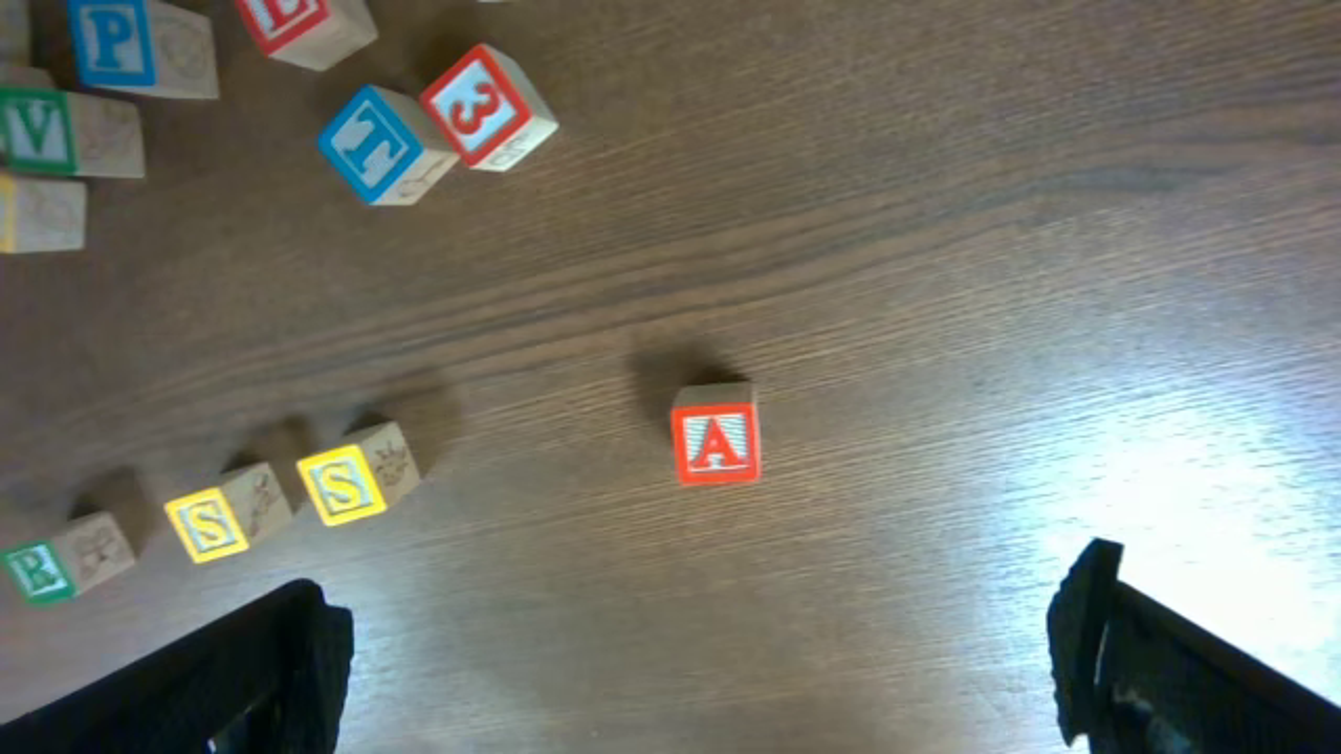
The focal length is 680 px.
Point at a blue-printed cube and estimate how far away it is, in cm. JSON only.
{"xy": [384, 145], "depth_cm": 24.2}
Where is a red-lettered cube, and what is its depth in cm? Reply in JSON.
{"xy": [491, 114], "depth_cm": 23.4}
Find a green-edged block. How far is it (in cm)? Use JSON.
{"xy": [34, 566], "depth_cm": 31.1}
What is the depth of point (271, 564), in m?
0.33
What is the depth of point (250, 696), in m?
0.07
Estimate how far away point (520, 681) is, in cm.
32.5
